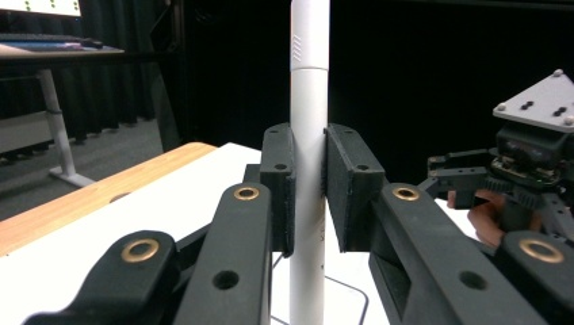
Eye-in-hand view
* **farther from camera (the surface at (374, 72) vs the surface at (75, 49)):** The surface at (75, 49)
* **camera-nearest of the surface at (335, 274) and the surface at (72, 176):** The surface at (335, 274)
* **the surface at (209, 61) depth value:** 105 cm
